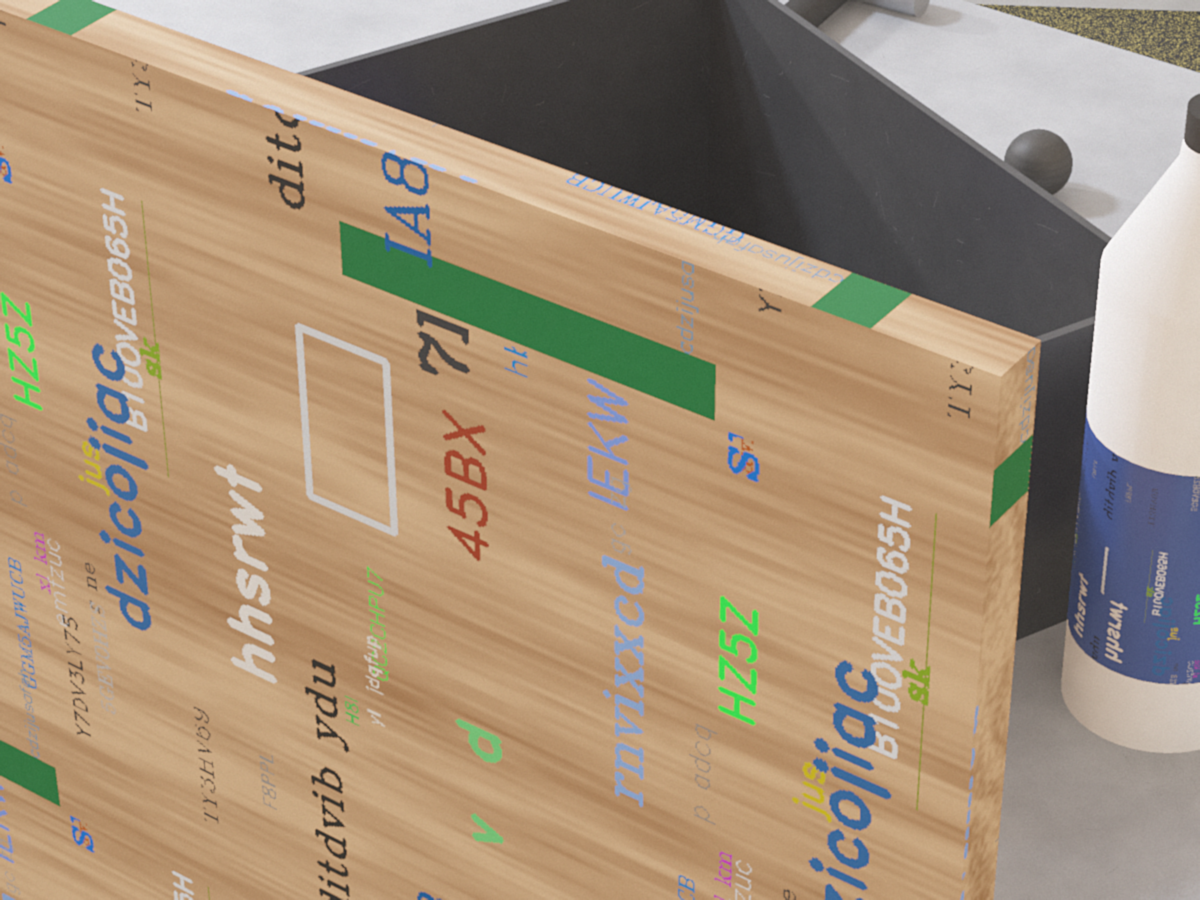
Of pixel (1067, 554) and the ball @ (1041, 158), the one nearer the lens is pixel (1067, 554).
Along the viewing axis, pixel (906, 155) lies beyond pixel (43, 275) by 0.66 metres.
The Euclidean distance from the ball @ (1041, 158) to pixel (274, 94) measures 1.02 metres.
